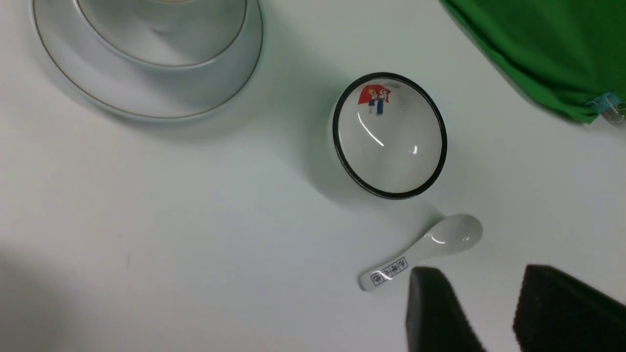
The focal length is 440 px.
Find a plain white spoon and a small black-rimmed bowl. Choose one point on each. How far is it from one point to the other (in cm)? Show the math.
Plain white spoon: pixel (451, 237), depth ≈ 46.4 cm
Small black-rimmed bowl: pixel (388, 138), depth ≈ 43.6 cm
Difference in the image plane ≈ 12.3 cm
Depth difference = 46.4 - 43.6 = 2.8 cm
Distance = √(difference in the image plane² + depth difference²) = √(12.3² + 2.8²) = 12.6 cm
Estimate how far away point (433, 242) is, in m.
0.46
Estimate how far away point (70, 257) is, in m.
0.34
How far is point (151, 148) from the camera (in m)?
0.37
